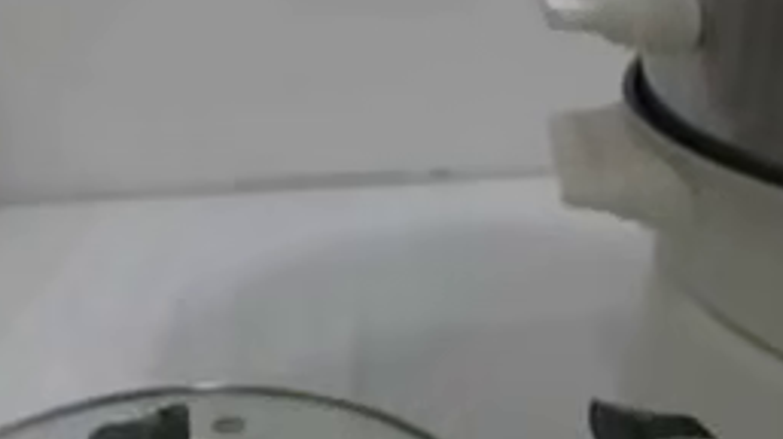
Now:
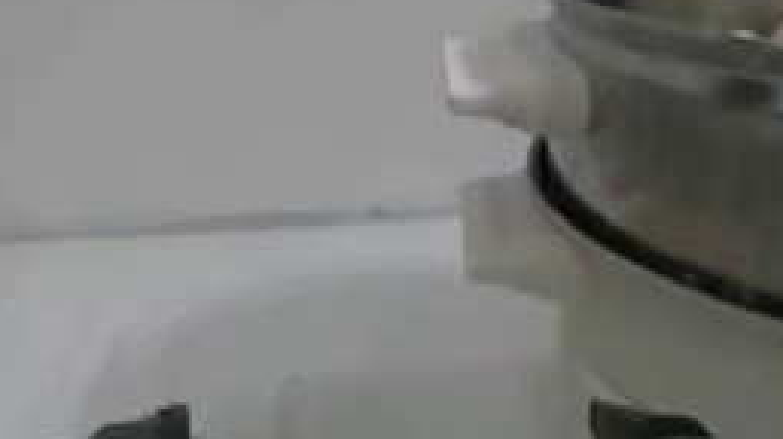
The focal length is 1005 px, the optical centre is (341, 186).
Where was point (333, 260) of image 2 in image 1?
[401, 218]
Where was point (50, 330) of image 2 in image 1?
[117, 285]
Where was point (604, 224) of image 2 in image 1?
[713, 141]
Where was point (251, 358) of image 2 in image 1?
[322, 311]
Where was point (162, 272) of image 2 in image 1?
[228, 230]
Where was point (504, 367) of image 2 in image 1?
[584, 320]
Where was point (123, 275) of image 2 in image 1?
[189, 233]
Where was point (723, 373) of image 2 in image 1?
out of view
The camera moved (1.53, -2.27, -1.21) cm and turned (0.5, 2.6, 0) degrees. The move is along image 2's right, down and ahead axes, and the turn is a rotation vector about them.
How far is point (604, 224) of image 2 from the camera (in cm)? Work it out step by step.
Match in image 1: (713, 141)
Lens distortion: small
Without the rotation = (713, 141) rotated by (-0.5, -2.6, 0) degrees = (662, 150)
Shift in y = 150 - 224 = -74 px
Pixels from centre = 150 - 186 = -36 px
Depth = (focal length * move down - pixels from centre * move ahead) / shift = (1005 * (-2.27) - (-36) * (-1.21)) / (-74) = (-2281.35 - 43.56) / (-74) = -2324.91 / (-74) = 31.4 cm
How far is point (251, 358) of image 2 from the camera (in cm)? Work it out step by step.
Match in image 1: (322, 311)
Lens distortion: small
Without the rotation = (322, 311) rotated by (-0.5, -2.6, 0) degrees = (276, 320)
Shift in y = 320 - 358 = -38 px
Pixels from centre = 320 - 186 = 134 px
Depth = (focal length * move down - pixels from centre * move ahead) / shift = (1005 * (-2.27) - 134 * (-1.21)) / (-38) = (-2281.35 - (-162.14)) / (-38) = -2119.21 / (-38) = 55.8 cm
